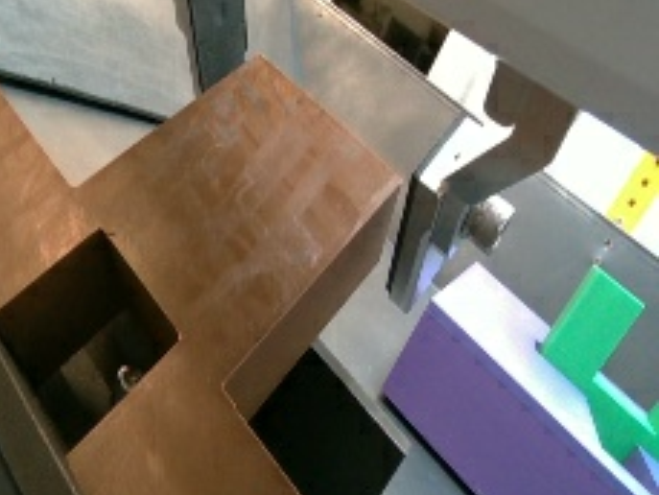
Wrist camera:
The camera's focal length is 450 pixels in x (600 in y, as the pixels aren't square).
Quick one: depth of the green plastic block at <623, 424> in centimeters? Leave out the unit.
28.3

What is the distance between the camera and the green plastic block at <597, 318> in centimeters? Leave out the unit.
28.6

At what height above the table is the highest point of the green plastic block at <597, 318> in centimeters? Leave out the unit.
10.6

